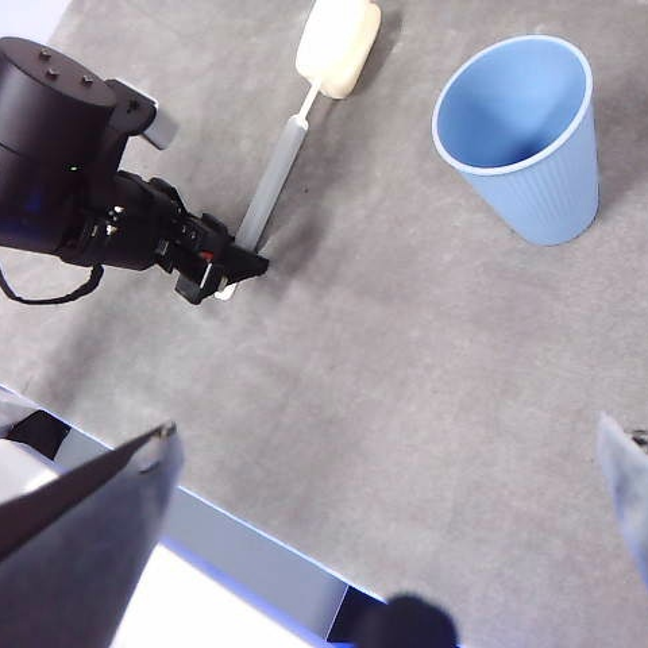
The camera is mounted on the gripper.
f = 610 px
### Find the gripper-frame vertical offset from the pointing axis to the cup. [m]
up by 0.057

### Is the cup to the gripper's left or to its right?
right

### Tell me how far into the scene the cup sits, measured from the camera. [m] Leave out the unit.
0.365

